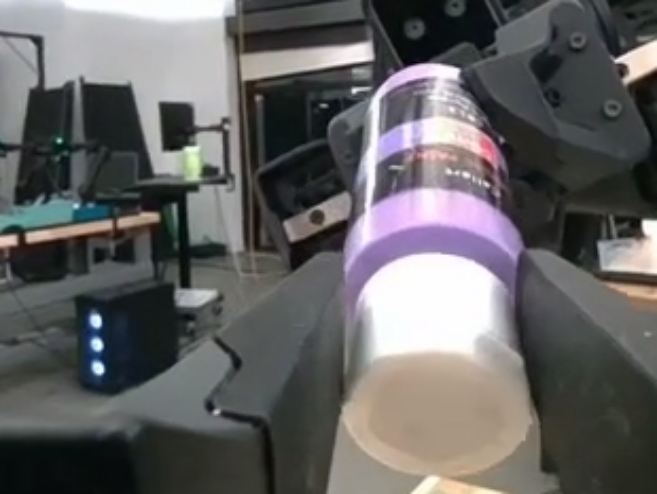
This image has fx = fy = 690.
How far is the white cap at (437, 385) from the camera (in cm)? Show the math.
Physical span ≈ 3.1 cm
Opposite edges: (437, 255), (437, 473)
Span in pixels = 473 - 255 = 218 px
Distance from the camera = focal length * physical span / span in pixels = 690 * 3.1 / 218 = 9.8 cm
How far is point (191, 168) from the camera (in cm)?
491.6
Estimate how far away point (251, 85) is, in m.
5.967
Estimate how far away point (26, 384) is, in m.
3.743
